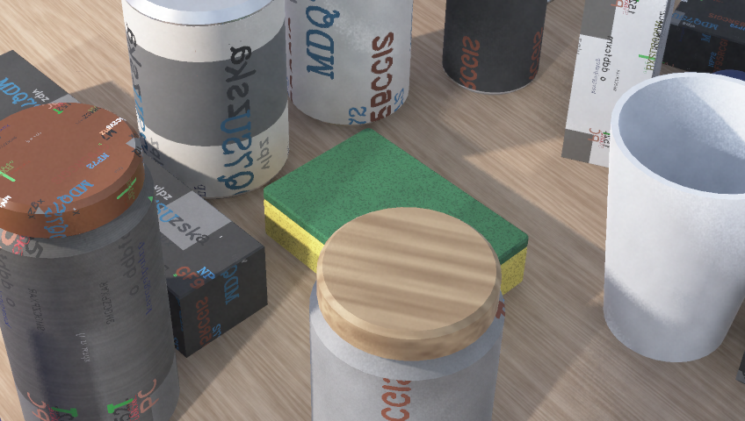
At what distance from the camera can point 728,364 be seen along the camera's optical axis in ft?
1.856

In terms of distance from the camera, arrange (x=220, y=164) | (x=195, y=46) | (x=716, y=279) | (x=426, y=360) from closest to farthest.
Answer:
1. (x=426, y=360)
2. (x=716, y=279)
3. (x=195, y=46)
4. (x=220, y=164)

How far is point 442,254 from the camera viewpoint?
46.2cm

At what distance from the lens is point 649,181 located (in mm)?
495

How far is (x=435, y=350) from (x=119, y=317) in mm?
117

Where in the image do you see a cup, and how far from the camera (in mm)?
(672,225), 503 mm

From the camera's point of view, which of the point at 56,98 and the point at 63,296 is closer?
the point at 63,296

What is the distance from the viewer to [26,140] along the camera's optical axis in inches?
17.86

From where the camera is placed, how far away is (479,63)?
68.5cm

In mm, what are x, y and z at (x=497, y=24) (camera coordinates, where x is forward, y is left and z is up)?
(667, -64, 95)

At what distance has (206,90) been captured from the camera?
1.926 ft

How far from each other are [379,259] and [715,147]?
180 millimetres

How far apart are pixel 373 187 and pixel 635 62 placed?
5.41 inches

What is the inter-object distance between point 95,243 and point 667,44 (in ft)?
1.278

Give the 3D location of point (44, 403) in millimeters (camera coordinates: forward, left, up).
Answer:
(497, 126, -74)

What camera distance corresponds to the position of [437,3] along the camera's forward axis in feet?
2.515

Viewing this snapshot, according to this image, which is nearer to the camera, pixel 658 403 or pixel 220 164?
pixel 658 403

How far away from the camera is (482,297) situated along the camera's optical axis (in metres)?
0.446
